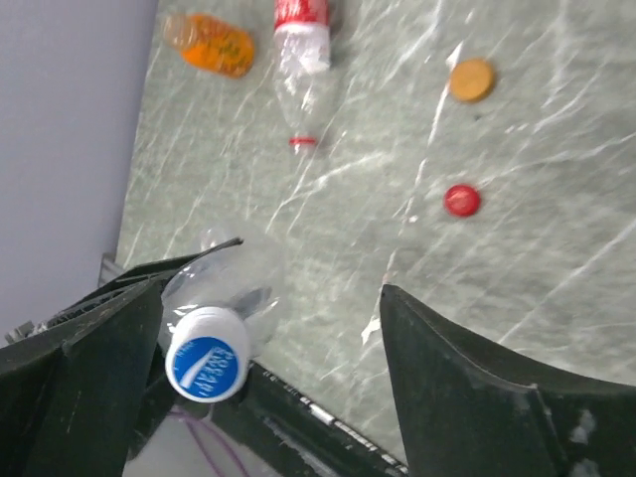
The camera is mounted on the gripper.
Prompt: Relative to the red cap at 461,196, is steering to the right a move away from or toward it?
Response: Toward

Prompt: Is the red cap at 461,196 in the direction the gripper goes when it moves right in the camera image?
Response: Yes

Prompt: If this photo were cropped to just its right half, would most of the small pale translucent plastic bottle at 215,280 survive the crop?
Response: No

